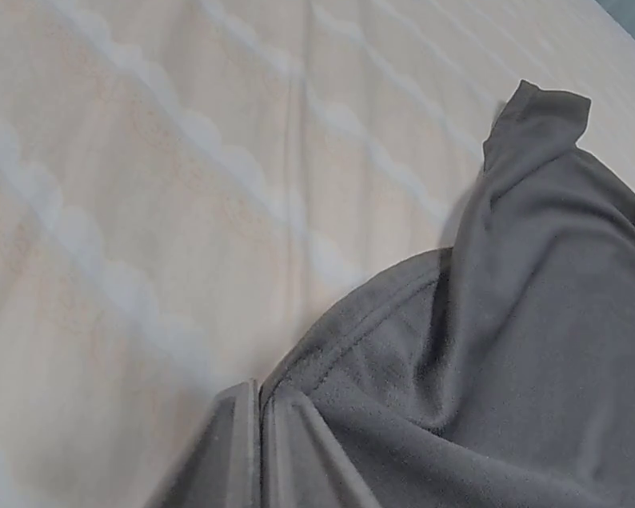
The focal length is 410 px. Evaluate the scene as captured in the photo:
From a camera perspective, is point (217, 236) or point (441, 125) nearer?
point (217, 236)

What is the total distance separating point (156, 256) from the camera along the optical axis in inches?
5.81

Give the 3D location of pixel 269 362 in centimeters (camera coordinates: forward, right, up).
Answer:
(15.5, -1.7, -4.1)

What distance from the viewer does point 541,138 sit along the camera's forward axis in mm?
277

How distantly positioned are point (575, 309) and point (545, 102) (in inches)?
6.09

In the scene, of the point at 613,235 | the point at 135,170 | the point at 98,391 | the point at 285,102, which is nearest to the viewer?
the point at 98,391

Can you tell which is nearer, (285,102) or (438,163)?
(285,102)

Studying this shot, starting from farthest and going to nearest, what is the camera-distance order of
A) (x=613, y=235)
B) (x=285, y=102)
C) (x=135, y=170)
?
(x=613, y=235), (x=285, y=102), (x=135, y=170)

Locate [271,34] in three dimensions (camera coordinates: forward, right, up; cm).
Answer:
(22.4, -2.5, 13.0)

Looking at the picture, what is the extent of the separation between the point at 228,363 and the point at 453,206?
15.7 centimetres

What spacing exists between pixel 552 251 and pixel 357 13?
0.217 meters

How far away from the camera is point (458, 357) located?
0.579 feet

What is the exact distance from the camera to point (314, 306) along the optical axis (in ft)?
0.568

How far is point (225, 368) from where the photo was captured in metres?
0.146

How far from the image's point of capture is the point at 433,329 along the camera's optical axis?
0.608ft

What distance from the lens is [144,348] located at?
135 mm

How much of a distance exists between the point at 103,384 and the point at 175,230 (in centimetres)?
6.3

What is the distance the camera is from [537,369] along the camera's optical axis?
21.8 cm

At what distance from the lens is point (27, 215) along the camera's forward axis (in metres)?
0.127

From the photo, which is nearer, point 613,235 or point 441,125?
point 441,125

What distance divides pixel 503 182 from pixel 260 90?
15.9cm

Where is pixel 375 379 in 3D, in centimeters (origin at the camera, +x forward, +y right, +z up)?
(15.7, 2.2, -4.7)

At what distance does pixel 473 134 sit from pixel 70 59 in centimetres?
25.5
